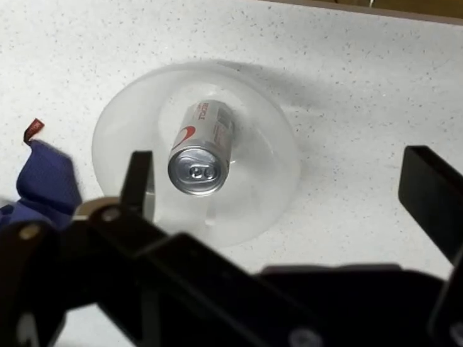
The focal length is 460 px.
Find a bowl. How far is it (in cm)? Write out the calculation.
Position in the image: (263, 195)
Opposite edges: (113, 97), (289, 204)
Size in pixels = √((289 − 113)² + (204 − 97)²) = 206 px
True size ≈ 19.4 cm
Depth = focal length × true size ÷ size in pixels = 460 × 19.4 ÷ 206 = 43.3 cm
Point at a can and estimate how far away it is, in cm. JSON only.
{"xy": [199, 155], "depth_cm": 41.6}
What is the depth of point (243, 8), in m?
0.452
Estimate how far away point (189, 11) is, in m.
0.461
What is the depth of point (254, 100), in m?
0.480
